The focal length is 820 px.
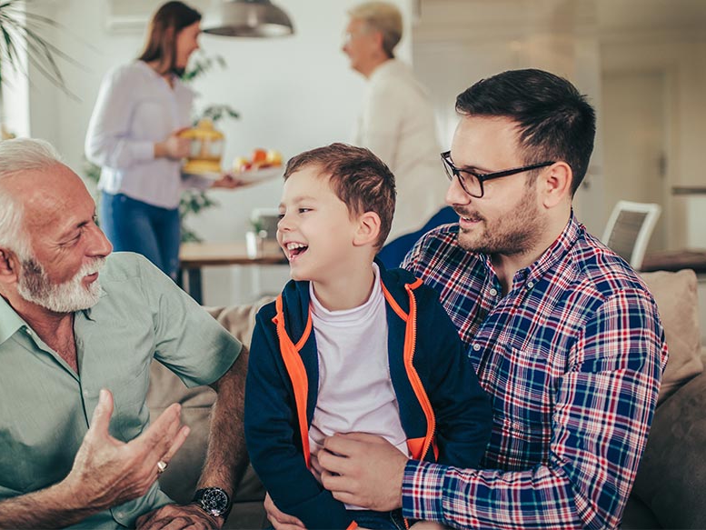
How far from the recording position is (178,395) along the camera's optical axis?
1.99 meters

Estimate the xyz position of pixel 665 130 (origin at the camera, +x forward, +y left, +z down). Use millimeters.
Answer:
(8455, -3141, -1354)

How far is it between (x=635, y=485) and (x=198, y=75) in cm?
568

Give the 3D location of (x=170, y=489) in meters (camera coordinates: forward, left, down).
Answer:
(1.92, 0.43, 0.53)

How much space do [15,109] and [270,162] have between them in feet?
10.2

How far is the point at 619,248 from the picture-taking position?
518cm

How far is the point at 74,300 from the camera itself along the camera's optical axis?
1.37 m

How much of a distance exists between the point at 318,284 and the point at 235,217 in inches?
228

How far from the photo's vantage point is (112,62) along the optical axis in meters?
6.85

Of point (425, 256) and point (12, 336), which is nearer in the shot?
point (12, 336)

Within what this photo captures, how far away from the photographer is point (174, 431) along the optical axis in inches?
47.9

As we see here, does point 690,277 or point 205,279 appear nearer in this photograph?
point 690,277

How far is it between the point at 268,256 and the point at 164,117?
85 centimetres

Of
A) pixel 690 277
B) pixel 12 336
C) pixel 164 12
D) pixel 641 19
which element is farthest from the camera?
pixel 641 19

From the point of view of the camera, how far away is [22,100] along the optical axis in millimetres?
5964

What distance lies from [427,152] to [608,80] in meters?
5.77

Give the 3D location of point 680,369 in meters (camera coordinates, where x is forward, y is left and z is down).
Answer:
(2.00, -0.78, 0.25)

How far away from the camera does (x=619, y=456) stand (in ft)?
4.25

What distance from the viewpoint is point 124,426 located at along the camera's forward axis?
4.85 ft

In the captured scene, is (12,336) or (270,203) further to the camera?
(270,203)

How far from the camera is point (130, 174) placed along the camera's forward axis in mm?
3465

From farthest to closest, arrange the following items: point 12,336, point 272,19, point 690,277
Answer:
1. point 272,19
2. point 690,277
3. point 12,336

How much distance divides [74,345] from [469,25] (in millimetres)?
6647
